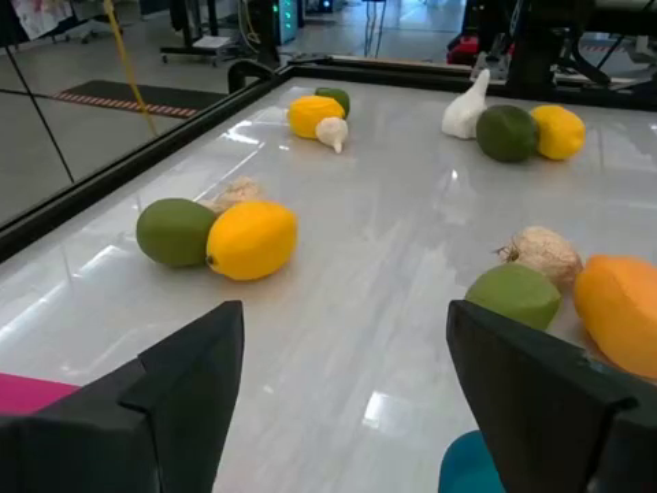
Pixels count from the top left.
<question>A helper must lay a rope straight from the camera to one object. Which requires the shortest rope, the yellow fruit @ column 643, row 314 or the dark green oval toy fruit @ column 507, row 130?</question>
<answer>The yellow fruit.</answer>
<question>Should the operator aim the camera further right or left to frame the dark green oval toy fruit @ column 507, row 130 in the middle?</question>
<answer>Right.</answer>
